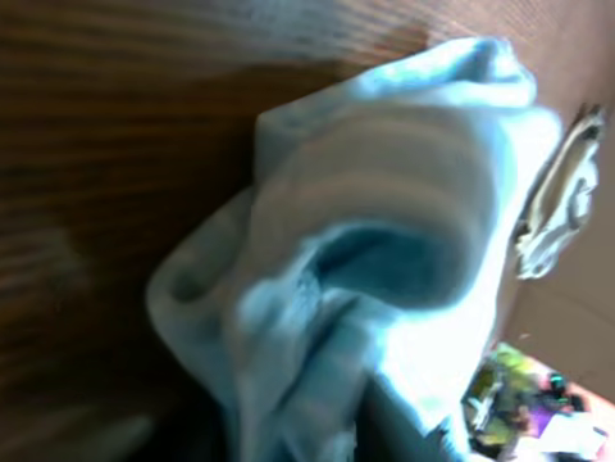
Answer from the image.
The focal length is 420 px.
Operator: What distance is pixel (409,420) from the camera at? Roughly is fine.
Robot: 7 cm or so.
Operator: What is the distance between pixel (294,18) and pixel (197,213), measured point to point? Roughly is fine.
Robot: Just about 4 cm.
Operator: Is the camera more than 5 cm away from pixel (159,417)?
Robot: Yep
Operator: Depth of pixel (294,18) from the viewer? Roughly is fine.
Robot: Estimated at 7 cm.
